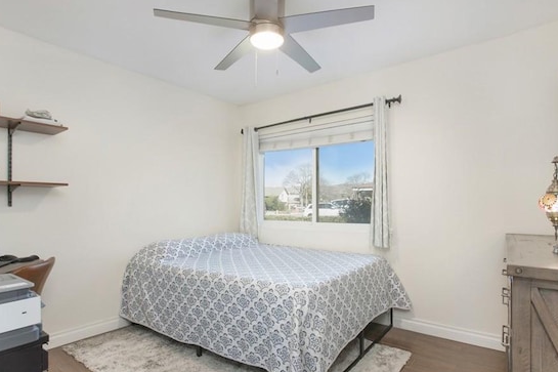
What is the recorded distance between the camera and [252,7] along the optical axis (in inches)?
77.0

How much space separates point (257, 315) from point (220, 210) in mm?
2304

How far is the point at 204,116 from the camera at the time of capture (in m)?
3.97

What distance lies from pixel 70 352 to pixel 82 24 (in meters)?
2.59

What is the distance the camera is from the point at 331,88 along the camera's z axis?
3.48m

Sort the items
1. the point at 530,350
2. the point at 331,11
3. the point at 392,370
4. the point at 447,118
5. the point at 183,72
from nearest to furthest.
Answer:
the point at 530,350 → the point at 331,11 → the point at 392,370 → the point at 447,118 → the point at 183,72

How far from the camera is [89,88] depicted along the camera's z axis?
2.95 m

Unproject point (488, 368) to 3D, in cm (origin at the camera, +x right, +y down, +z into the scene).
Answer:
(154, 133, 213)

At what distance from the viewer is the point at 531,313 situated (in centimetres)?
109

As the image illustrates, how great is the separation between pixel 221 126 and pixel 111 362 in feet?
9.42

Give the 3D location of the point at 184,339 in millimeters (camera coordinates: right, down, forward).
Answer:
(-735, 1207, 2386)

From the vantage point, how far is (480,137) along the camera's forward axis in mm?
2553

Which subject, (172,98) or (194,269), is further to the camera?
(172,98)

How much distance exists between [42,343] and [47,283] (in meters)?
1.93

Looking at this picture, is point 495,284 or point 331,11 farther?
point 495,284

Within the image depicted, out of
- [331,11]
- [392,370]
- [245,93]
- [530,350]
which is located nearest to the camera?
[530,350]

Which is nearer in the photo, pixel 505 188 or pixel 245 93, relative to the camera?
pixel 505 188

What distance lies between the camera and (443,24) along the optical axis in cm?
233

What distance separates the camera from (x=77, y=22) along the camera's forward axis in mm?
2411

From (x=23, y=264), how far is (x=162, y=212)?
143cm

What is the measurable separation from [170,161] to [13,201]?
1.43 meters

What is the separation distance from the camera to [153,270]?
275cm

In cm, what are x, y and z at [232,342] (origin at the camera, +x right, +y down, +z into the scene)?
(-31, 107, 206)
